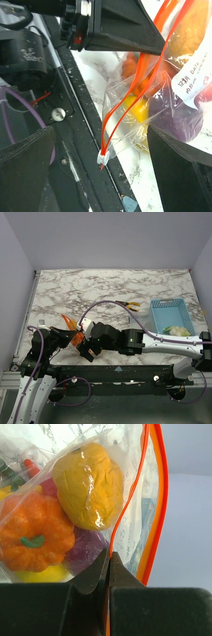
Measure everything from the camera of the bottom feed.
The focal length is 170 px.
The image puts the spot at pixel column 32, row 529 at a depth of 6 in.
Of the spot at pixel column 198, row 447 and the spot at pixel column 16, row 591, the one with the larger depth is the spot at pixel column 198, row 447.
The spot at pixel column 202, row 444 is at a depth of 29 in.
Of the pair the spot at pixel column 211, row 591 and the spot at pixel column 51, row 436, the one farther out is the spot at pixel column 211, row 591.
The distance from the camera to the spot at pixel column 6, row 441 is 9 in.
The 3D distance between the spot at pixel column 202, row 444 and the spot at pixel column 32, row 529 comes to 33 in.
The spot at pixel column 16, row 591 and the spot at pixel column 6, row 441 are 11 in apart.
